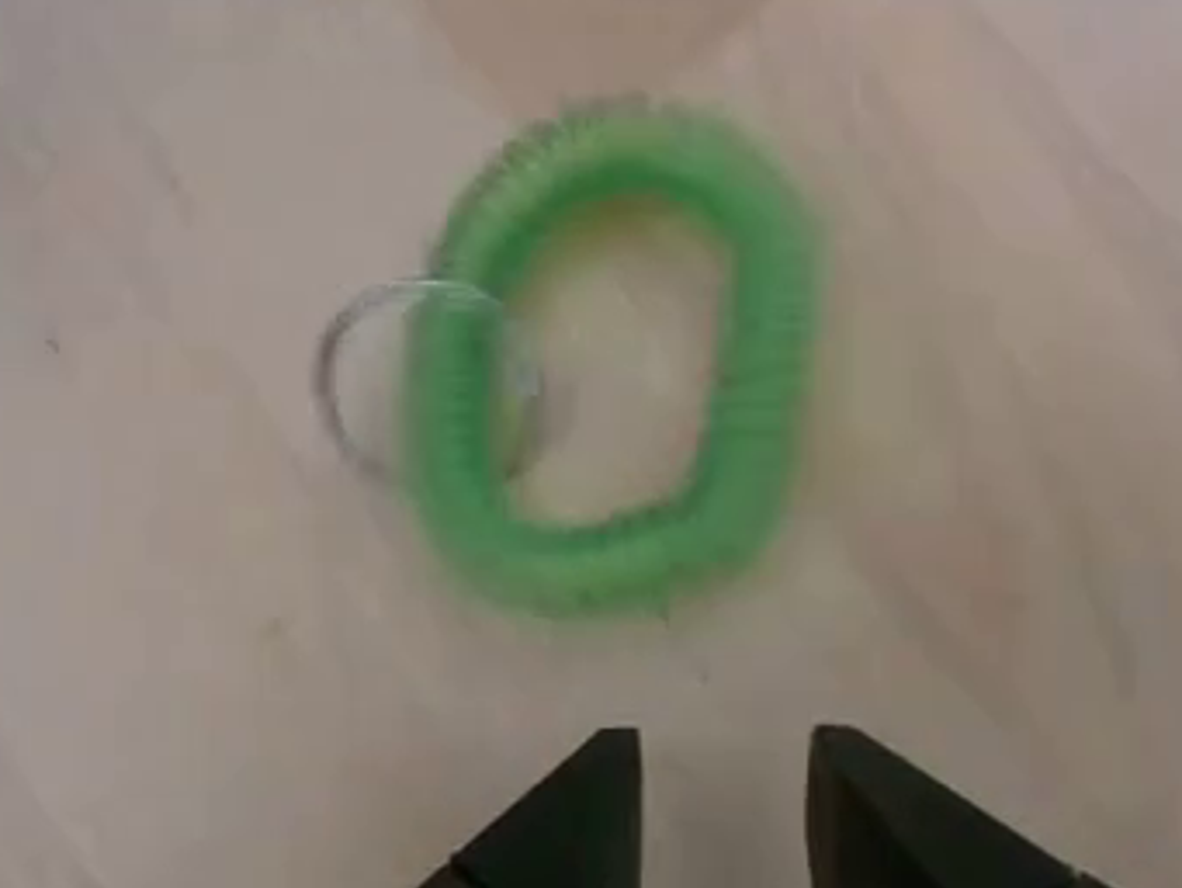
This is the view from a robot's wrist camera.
Input: Grasp planning: width of the green spring keychain?
Output: 4.6 centimetres
